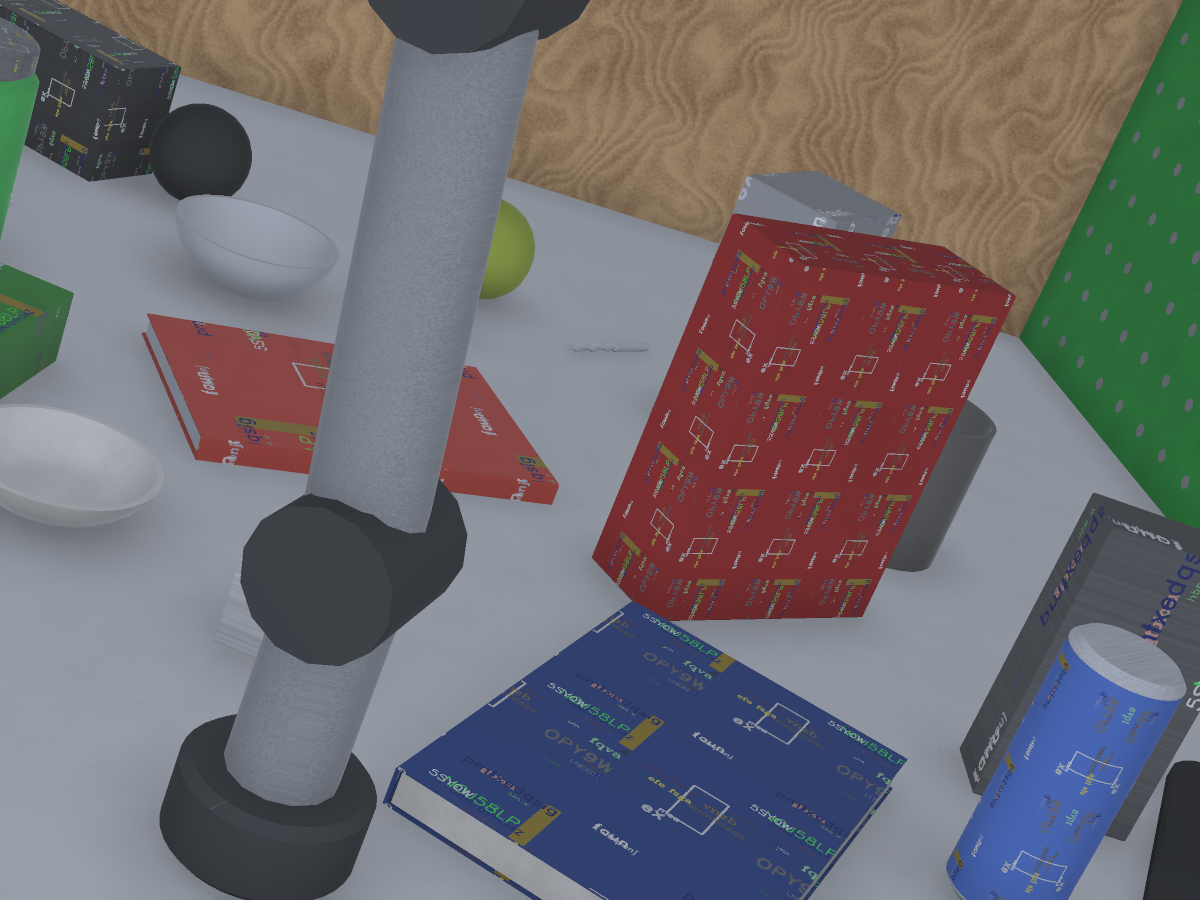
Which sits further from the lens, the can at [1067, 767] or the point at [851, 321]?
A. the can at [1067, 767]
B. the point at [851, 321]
B
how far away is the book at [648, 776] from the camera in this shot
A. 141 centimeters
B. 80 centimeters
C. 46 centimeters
B
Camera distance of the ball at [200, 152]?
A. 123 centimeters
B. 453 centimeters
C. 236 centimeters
A
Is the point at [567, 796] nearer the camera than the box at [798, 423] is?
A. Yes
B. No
A
